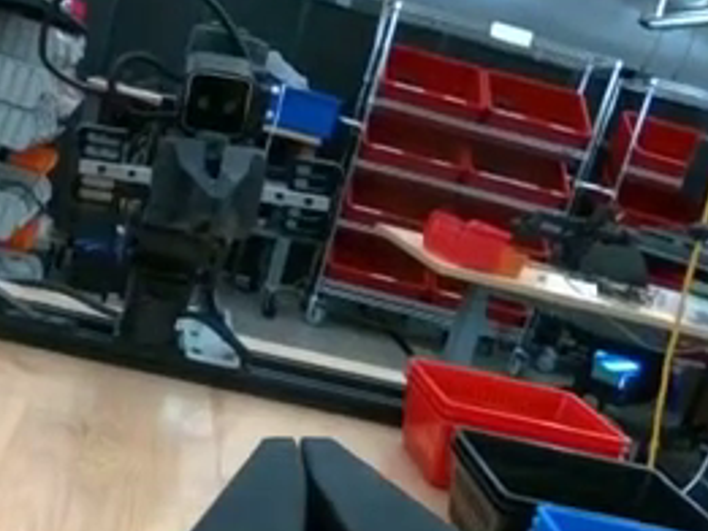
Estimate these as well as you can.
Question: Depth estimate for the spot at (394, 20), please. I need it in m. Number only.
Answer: 4.38

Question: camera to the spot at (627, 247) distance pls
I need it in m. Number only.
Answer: 3.41

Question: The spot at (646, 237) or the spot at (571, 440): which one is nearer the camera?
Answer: spot at (571, 440)

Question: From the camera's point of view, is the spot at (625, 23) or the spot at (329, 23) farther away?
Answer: spot at (625, 23)

